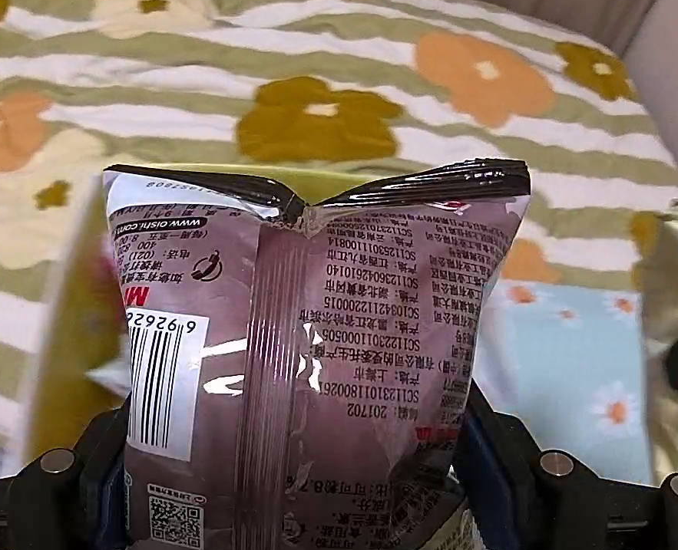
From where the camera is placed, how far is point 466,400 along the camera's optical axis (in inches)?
3.35

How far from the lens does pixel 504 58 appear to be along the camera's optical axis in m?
0.906

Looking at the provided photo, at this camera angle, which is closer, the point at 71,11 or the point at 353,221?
the point at 353,221

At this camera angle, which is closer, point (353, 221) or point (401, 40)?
point (353, 221)

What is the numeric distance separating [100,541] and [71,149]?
2.586 feet

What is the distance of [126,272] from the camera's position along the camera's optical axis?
82 millimetres

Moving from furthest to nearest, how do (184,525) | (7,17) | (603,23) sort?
(603,23) > (7,17) > (184,525)

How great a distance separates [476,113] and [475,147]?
0.285ft

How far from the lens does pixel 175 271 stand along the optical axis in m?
0.081

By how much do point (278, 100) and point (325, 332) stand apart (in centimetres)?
74.4

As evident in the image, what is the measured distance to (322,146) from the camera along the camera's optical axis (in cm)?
70.8

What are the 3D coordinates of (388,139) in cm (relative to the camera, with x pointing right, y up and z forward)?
(8.1, 21.8, 73.9)

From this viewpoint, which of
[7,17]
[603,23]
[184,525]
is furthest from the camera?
[603,23]

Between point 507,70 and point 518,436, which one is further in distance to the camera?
point 507,70

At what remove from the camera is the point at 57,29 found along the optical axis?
0.750 m

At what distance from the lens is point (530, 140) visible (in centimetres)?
80.7

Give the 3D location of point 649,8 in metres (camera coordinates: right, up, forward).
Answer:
(0.914, 0.746, 0.984)

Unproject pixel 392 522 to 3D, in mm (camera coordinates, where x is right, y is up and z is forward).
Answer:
(10, -46, 79)

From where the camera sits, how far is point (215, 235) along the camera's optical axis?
8.4 centimetres

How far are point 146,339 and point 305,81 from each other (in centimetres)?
79.0

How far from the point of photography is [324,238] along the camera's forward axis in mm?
84

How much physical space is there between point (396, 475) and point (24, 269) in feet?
2.259

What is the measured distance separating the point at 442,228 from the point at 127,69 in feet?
2.818
